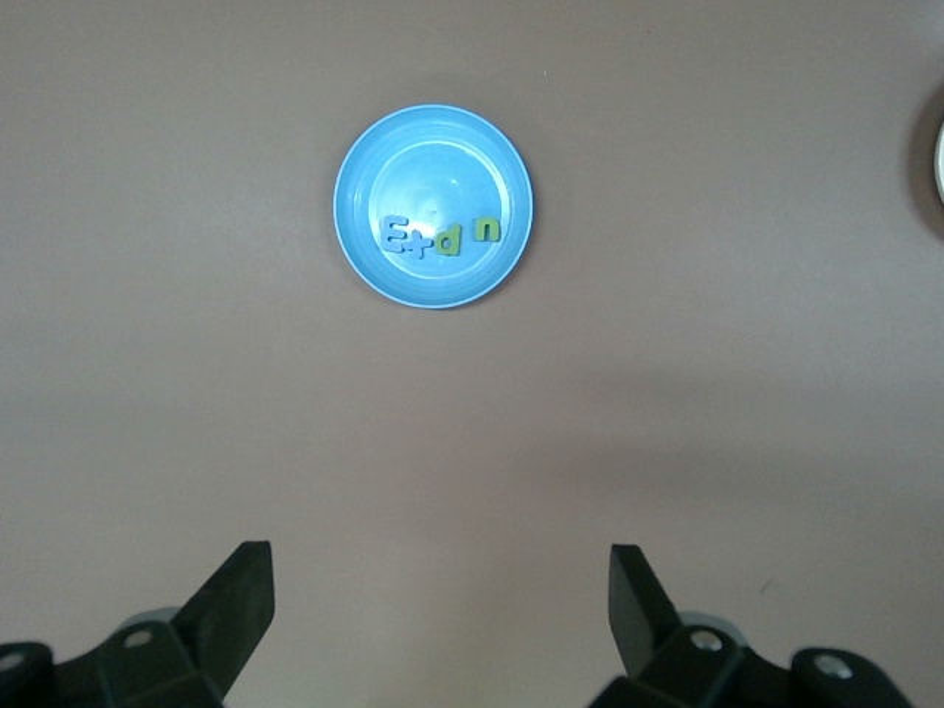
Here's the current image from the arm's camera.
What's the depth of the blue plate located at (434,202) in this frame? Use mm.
589 mm
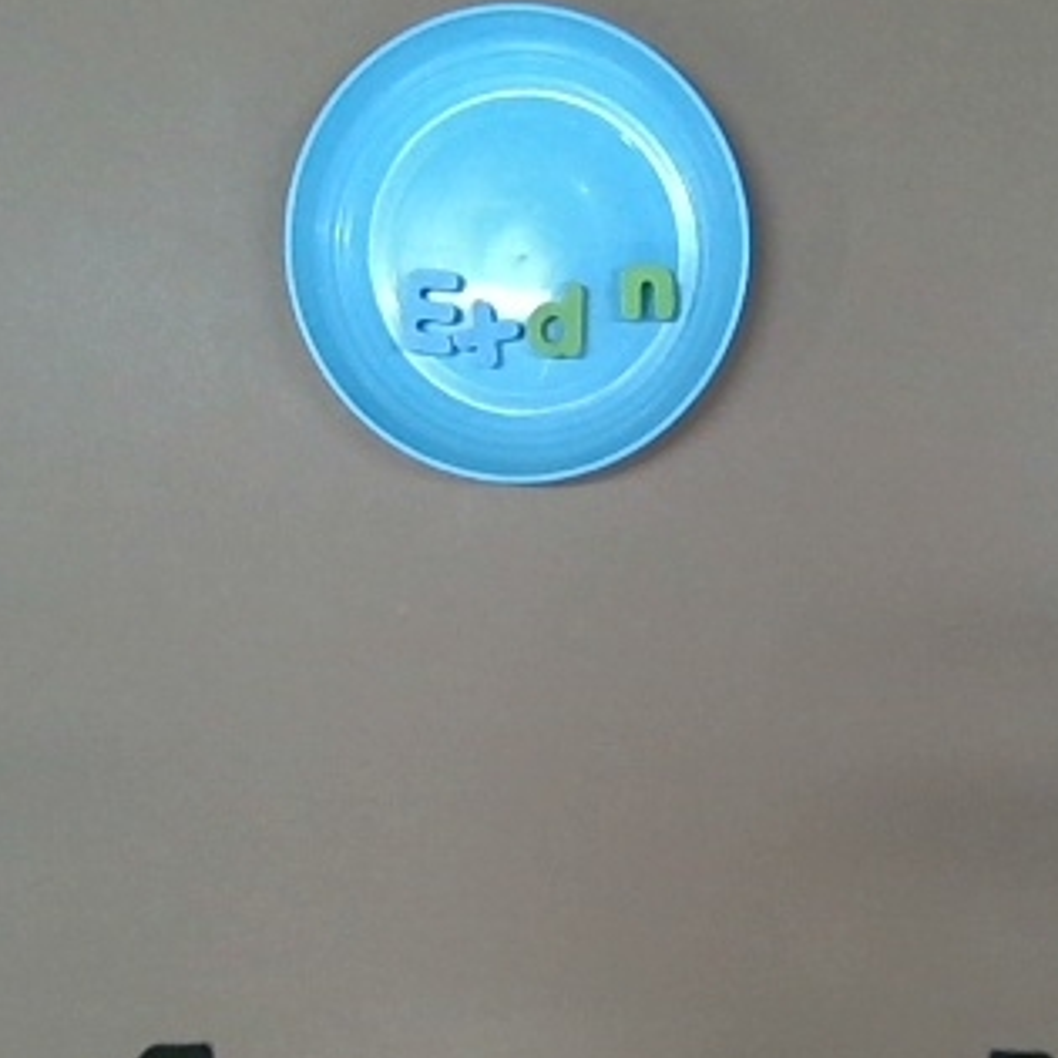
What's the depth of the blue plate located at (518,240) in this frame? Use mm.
574 mm
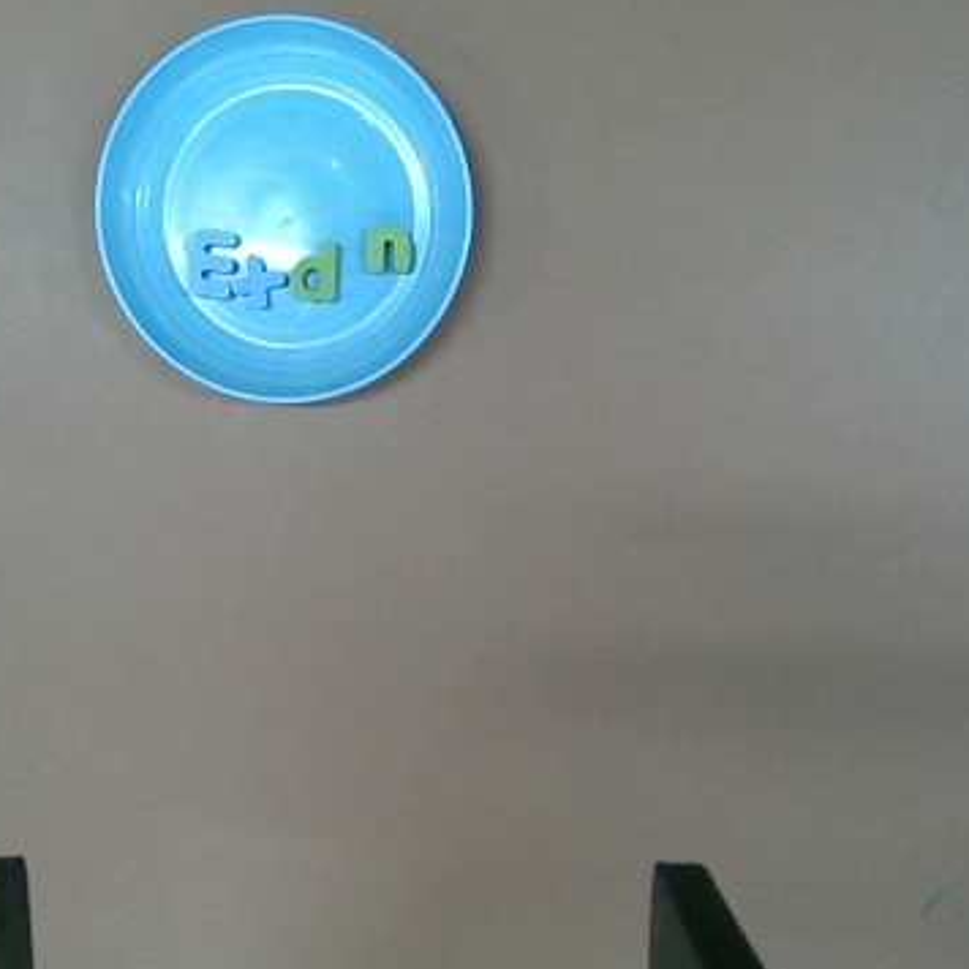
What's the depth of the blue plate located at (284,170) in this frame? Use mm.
571 mm
